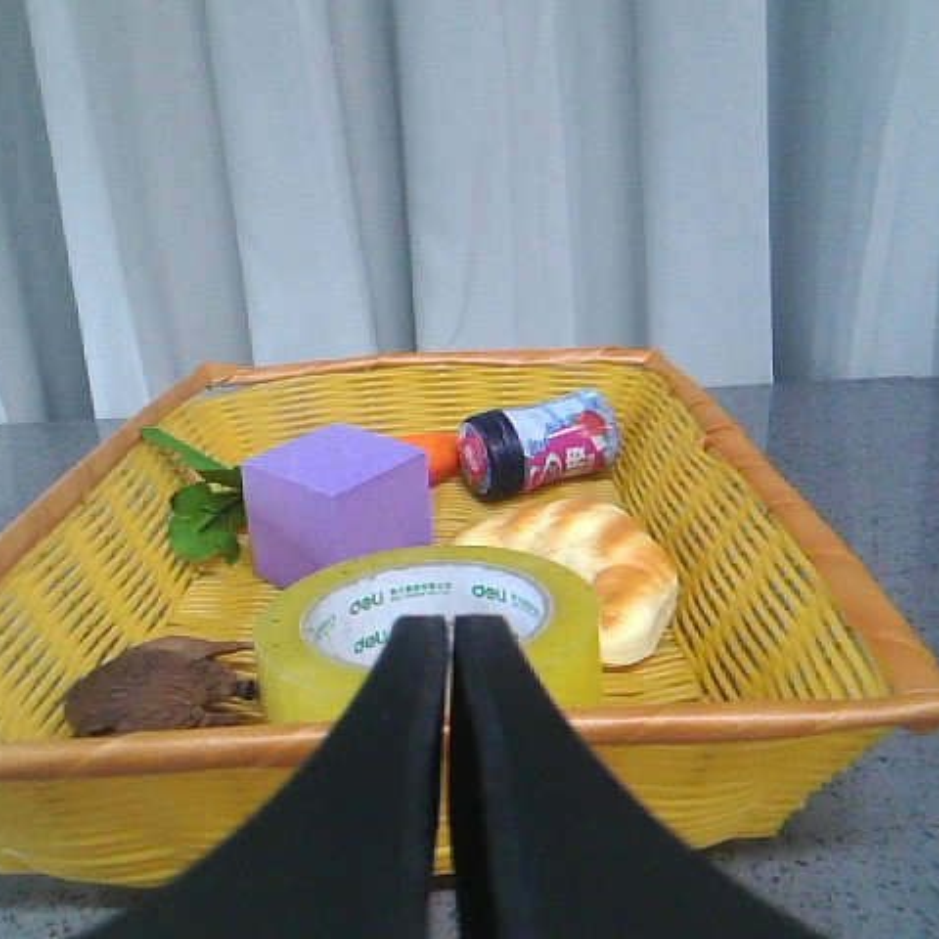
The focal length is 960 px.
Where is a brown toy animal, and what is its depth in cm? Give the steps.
Position in the image: (163, 683)
Edge pixels: (69, 691), (241, 677)
Size in pixels = √((241 − 69)² + (691 − 677)²) = 173 px
True size ≈ 5.3 cm
Depth = focal length × true size / size in pixels = 960 × 5.3 / 173 = 29.4 cm
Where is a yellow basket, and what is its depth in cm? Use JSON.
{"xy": [789, 664], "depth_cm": 29.5}
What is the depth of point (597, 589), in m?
0.369
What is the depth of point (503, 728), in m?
0.086
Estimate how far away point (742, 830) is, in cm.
26.9
